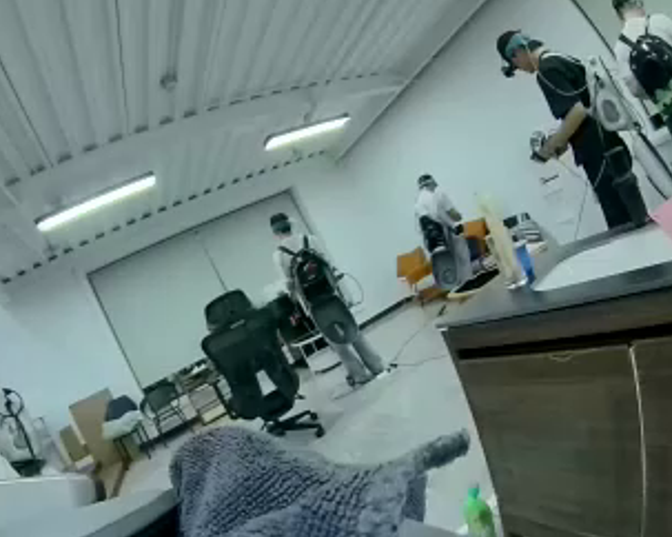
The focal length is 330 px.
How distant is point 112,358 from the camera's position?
353.1 cm

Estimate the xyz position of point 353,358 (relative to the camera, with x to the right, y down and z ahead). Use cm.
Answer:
(17.9, 79.5, 302.9)

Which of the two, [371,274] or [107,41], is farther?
[371,274]

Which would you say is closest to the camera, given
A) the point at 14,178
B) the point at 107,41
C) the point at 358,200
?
the point at 107,41

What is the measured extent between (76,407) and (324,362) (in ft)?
10.415

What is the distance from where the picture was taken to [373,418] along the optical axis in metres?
2.167

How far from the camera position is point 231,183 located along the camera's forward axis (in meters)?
4.831

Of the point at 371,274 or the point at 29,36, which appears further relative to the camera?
the point at 371,274

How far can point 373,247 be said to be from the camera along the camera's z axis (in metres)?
5.667

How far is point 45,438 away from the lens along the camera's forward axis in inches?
105.14

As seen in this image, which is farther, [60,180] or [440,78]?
[440,78]

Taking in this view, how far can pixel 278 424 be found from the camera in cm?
226.7

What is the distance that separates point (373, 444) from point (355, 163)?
15.291 ft

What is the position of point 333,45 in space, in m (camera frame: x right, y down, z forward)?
(0.091, -2.146, 3.131)

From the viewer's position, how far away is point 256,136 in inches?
157.01

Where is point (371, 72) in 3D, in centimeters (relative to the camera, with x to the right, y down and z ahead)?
(52.4, -234.8, 403.0)

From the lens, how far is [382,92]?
423.9 centimetres

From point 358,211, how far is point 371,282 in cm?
117.2

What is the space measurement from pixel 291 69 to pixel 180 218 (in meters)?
2.478

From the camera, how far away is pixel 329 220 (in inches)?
213.92

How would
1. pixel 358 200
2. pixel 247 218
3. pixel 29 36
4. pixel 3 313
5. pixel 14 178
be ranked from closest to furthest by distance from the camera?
pixel 29 36 → pixel 14 178 → pixel 3 313 → pixel 247 218 → pixel 358 200

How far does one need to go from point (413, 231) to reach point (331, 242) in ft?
4.055

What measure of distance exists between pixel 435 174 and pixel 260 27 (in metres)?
2.989
